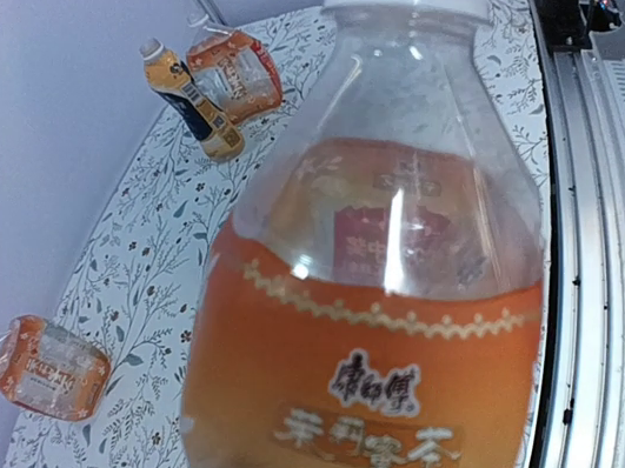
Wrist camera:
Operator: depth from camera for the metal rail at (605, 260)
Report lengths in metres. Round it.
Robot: 0.30 metres
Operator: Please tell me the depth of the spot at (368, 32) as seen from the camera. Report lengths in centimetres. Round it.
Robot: 6 centimetres
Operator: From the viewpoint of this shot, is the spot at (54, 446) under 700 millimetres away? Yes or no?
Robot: yes
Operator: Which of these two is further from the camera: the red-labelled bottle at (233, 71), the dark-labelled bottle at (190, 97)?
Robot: the red-labelled bottle
